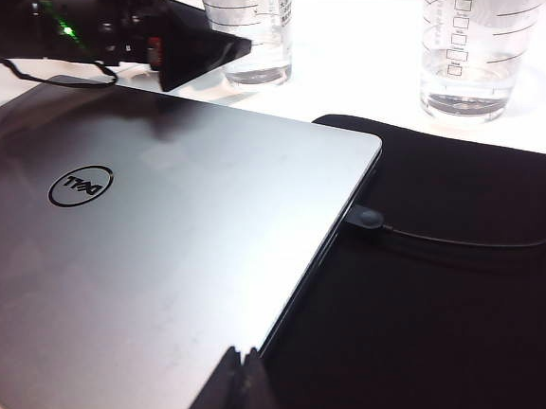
> Next: the spot at (x=270, y=189) or the black mat near (x=450, y=293), which is closer to the camera?
The black mat near (x=450, y=293)
> Now find how far the black mat near (x=450, y=293) is from the spot at (x=510, y=373).
0.042 metres
> Judging by depth only, is the spot at (x=135, y=281) nearer to the viewer than the spot at (x=510, y=373)?
No
> Tell me the distance from the viewpoint to the spot at (x=276, y=172).
0.267 metres
> What's nearer the camera in this picture, the spot at (x=94, y=315) or the spot at (x=361, y=213)?
The spot at (x=94, y=315)
